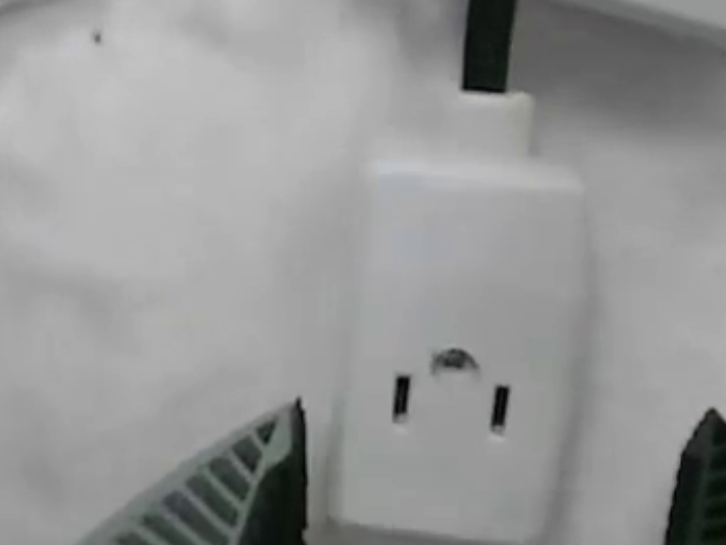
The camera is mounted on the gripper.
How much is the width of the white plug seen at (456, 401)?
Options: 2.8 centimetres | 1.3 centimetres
2.8 centimetres
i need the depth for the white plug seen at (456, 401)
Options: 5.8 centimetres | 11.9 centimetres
11.9 centimetres
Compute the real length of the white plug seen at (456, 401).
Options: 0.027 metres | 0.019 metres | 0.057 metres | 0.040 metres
0.057 metres
